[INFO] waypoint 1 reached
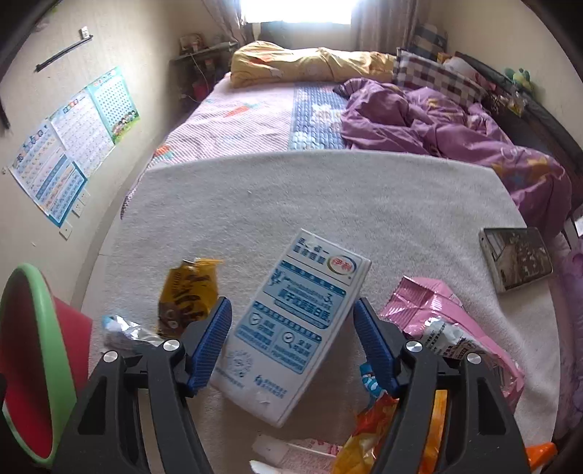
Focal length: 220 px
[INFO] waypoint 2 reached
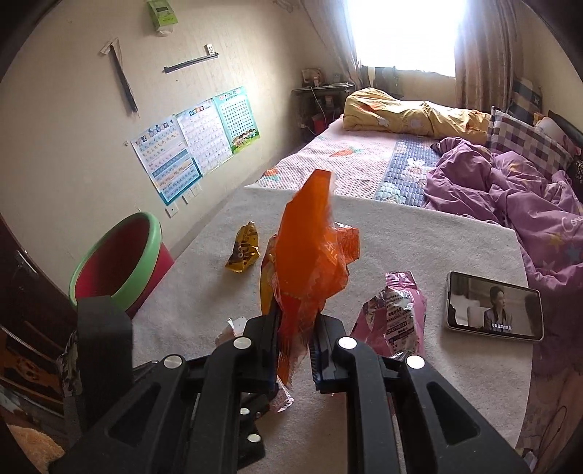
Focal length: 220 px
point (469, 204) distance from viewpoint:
0.608 meters
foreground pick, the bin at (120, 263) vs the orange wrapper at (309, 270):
the orange wrapper
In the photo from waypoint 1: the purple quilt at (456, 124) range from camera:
0.591 meters
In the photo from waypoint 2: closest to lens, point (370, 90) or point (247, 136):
point (370, 90)
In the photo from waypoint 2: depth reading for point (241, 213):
0.384 meters
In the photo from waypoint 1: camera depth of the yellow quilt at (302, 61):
1.061 meters
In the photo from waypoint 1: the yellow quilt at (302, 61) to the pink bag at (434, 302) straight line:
1.536 meters
